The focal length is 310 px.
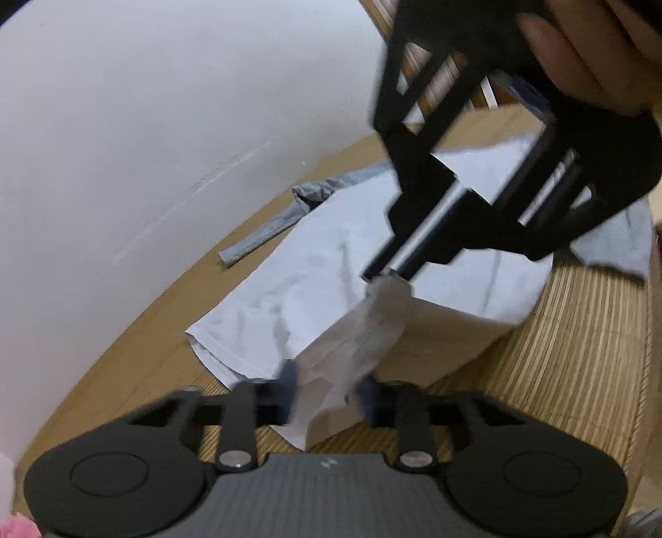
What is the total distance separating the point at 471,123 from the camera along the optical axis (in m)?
0.601

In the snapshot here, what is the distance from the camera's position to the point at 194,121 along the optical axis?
69.3cm

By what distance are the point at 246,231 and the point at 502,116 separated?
2.222 ft

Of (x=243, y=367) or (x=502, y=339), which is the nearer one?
(x=502, y=339)

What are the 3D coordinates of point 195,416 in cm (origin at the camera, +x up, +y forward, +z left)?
(-3.6, 7.8, 3.9)

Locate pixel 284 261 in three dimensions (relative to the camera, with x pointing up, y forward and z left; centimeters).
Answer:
(4.2, 45.5, 6.6)

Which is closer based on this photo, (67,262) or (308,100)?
(67,262)

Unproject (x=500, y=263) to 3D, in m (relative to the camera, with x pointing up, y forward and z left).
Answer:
(0.022, 0.231, -0.142)

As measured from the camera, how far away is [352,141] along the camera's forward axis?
1011mm

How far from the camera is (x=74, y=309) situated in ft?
1.836

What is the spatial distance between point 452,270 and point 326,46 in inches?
43.39

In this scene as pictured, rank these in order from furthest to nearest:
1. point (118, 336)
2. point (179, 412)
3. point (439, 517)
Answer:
point (118, 336) → point (179, 412) → point (439, 517)

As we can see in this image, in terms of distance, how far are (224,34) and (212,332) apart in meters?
0.908

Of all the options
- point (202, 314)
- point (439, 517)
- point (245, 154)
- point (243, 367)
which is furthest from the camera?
point (245, 154)

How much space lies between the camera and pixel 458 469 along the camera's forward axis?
53mm

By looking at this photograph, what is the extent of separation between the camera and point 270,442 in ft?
0.708

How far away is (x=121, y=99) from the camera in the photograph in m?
0.557

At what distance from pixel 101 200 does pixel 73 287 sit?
0.218 m

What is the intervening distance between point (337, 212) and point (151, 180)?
508mm

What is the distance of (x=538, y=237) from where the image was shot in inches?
4.02

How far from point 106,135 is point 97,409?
635 millimetres

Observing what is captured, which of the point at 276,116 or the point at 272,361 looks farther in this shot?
the point at 276,116

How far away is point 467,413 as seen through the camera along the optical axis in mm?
76
